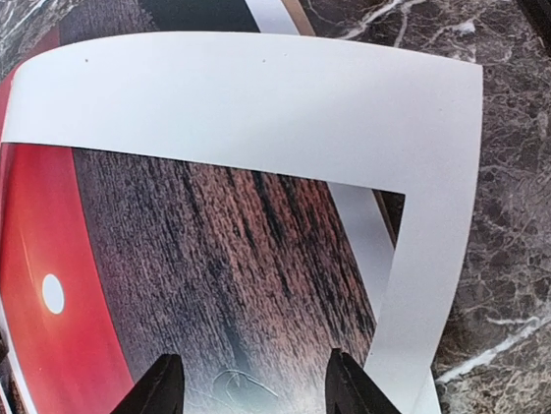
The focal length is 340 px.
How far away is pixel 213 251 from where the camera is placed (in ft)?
0.49

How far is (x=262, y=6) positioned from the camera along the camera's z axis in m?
0.15

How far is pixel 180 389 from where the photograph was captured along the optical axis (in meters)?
0.09

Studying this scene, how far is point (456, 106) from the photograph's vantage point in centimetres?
12.2

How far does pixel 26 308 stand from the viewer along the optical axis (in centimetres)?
19.1

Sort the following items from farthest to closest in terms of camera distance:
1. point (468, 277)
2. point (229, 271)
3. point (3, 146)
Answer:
point (3, 146) > point (229, 271) > point (468, 277)

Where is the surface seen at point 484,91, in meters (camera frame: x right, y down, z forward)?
(0.091, -0.049, 0.121)

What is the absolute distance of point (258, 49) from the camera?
143 millimetres

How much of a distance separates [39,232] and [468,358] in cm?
25.5

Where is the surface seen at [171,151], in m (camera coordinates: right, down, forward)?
(-0.050, -0.026, 0.155)

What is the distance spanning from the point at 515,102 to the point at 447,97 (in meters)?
0.03

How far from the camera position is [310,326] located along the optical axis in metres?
0.13

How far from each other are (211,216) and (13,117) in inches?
7.29

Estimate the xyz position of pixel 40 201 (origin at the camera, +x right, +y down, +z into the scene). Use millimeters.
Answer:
(-157, -3, 188)

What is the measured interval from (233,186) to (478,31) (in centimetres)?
13.5

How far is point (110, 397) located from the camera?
165mm

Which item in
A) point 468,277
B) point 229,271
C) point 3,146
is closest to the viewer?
point 468,277

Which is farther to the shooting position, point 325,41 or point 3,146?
point 3,146

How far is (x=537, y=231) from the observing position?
11.2 cm

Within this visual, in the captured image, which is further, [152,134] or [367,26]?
[152,134]

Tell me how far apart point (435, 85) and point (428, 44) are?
0.85 inches

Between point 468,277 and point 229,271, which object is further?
point 229,271

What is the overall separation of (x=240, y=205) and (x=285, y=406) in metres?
0.09
